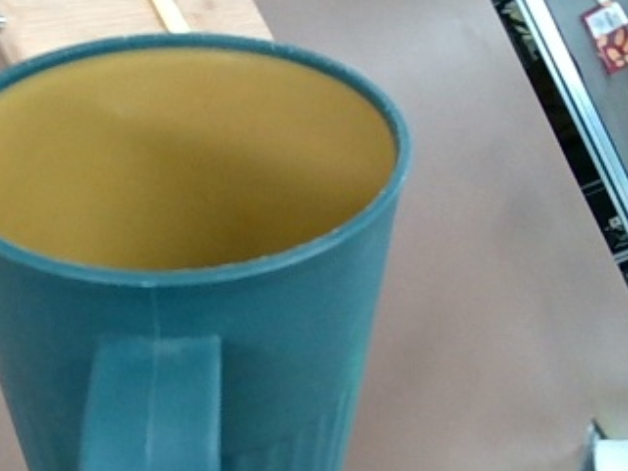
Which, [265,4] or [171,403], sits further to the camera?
[265,4]

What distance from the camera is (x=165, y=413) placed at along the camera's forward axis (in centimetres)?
9.7

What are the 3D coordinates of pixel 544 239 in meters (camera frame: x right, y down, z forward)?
(0.386, 0.010, 1.343)

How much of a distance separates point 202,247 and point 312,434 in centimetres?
5.8

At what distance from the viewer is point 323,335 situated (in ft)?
0.390

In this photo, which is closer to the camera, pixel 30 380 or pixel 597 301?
pixel 30 380

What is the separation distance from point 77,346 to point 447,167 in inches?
39.94

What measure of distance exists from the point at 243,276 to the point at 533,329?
42.18 inches

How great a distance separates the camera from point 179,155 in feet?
0.539

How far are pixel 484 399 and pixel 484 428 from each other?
39 mm

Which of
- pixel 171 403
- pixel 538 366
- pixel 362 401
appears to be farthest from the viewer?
pixel 538 366

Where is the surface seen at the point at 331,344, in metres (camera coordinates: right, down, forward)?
(0.003, 0.018, 0.122)

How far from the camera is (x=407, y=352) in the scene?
2.555 feet

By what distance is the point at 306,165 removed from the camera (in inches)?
6.23

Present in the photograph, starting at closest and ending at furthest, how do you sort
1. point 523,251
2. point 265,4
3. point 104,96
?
point 104,96
point 265,4
point 523,251

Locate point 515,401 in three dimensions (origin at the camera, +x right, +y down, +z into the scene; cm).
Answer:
(24.7, 20.7, 95.4)

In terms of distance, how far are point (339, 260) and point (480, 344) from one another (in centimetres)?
85.8

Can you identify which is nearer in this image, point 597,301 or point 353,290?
point 353,290

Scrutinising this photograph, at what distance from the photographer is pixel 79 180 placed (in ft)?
0.519

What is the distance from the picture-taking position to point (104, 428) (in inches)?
3.71

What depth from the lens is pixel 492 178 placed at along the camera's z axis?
124.1cm

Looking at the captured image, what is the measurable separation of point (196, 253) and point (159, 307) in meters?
0.074

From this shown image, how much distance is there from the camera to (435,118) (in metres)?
1.132
